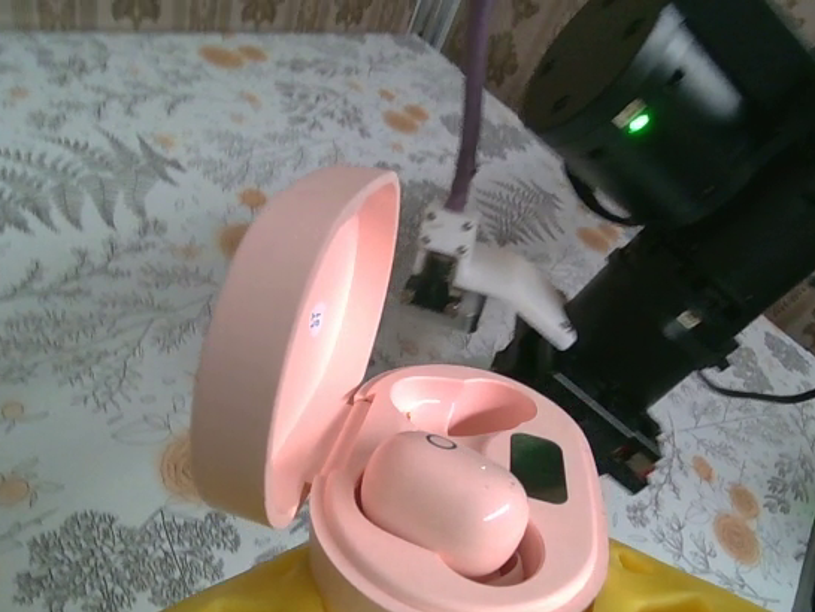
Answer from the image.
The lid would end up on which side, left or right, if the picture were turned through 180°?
Right
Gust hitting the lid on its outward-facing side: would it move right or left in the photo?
Right
